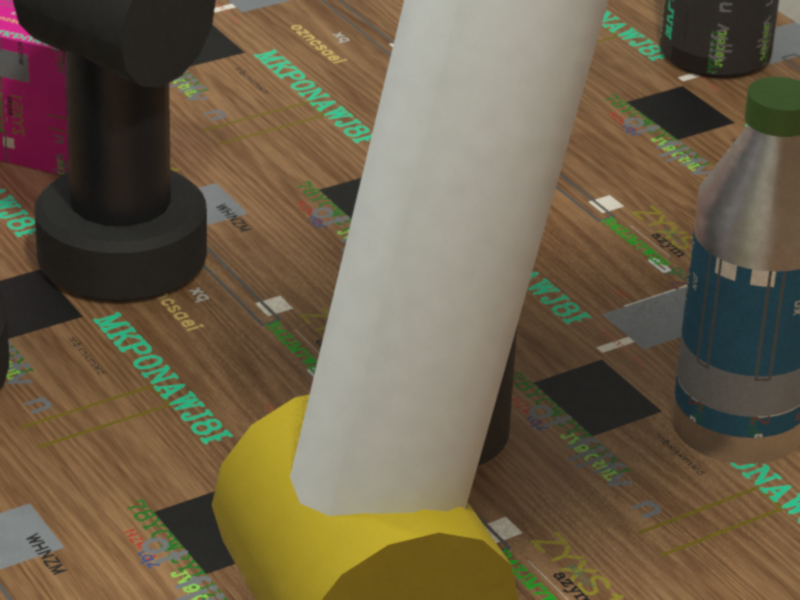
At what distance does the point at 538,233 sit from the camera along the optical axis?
0.840 m

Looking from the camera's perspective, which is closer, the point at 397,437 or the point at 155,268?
the point at 397,437

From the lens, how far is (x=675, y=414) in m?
1.181

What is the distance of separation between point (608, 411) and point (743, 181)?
0.492 ft

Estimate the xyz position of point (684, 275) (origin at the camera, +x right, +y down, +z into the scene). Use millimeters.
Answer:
(145, -13, 1296)

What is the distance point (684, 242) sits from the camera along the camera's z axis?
1.322 metres

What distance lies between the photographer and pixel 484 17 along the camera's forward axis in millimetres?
785

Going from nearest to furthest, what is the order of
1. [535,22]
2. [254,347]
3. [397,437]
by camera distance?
[535,22], [397,437], [254,347]

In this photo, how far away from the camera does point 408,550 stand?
2.836ft

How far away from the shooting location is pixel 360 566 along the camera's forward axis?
860 mm

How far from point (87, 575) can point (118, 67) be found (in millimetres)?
247

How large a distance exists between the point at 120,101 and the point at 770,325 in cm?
32.8

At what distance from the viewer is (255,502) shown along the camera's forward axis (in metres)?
0.908

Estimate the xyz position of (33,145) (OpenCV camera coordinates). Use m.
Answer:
(-0.195, -0.082, 1.352)

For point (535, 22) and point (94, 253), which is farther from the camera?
point (94, 253)

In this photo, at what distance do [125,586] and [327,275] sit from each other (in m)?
0.259

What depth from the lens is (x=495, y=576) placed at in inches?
34.94
